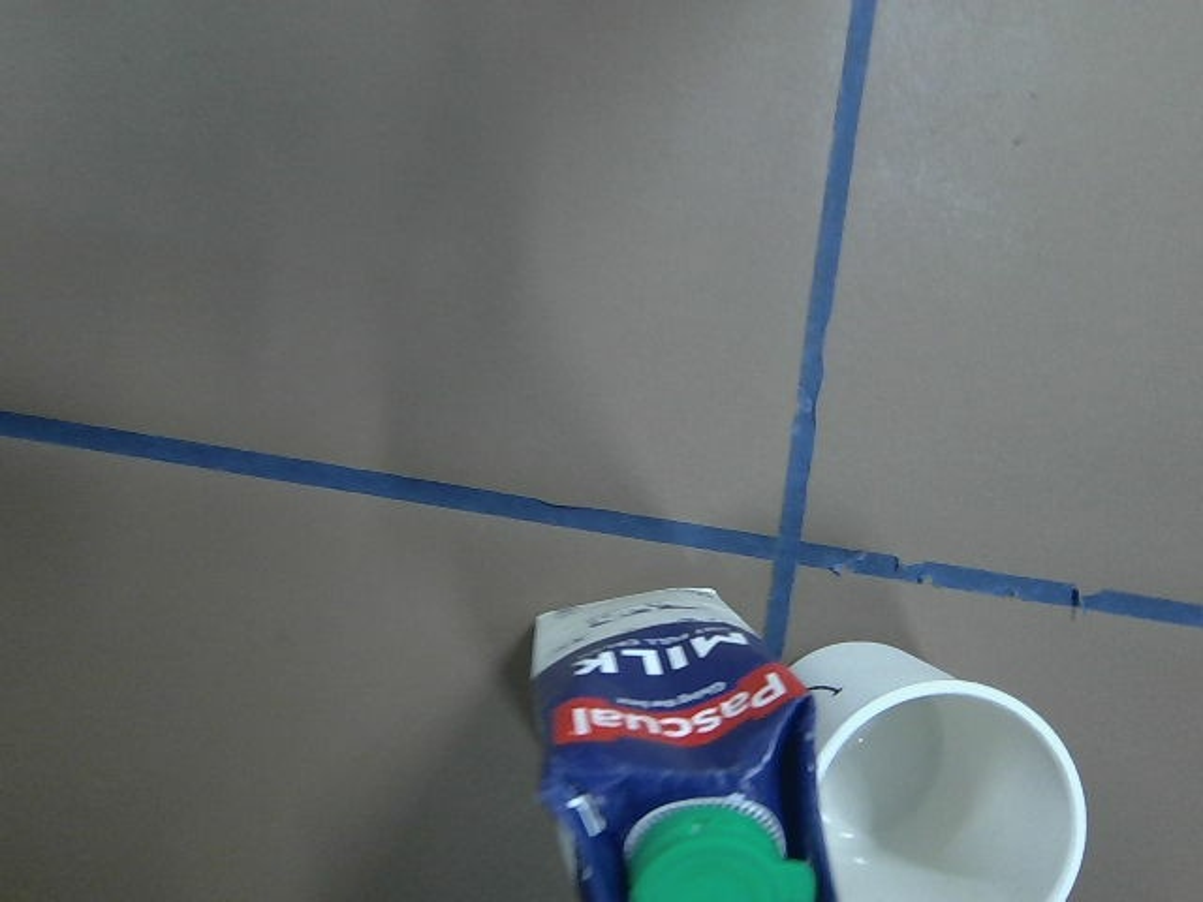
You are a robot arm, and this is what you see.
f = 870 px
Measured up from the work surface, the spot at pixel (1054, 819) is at 8.1 centimetres.
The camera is 35.6 centimetres above the work surface.
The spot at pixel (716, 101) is 0.0 centimetres above the work surface.
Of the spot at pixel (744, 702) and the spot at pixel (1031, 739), the spot at pixel (744, 702) is higher.
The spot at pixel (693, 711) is 14.3 centimetres above the work surface.
